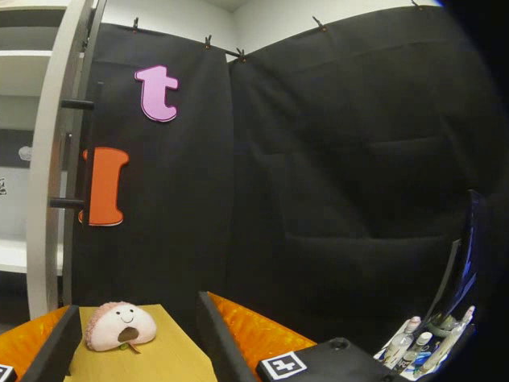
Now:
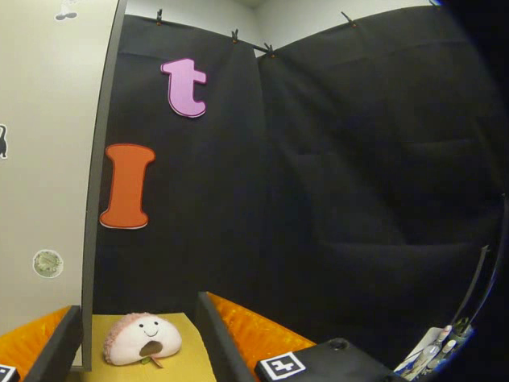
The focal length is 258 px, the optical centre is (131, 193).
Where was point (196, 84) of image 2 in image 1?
[168, 90]
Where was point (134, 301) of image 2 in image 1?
[111, 292]
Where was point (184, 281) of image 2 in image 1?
[158, 273]
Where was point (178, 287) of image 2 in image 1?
[152, 278]
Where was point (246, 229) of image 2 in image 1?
[215, 225]
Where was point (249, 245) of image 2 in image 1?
[219, 240]
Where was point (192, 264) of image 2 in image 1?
[165, 258]
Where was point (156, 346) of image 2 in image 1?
[133, 333]
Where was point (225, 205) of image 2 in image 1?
[194, 202]
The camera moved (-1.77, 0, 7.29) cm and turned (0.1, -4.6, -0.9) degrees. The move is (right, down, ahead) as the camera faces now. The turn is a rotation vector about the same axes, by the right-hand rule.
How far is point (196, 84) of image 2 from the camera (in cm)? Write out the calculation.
Match in image 1: (168, 90)
Lens distortion: too large to triangulate
Estimated depth ≈ 99.5 cm
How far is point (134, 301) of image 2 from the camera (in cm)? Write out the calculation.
Match in image 1: (111, 292)
Lens distortion: too large to triangulate
Estimated depth ≈ 91.6 cm
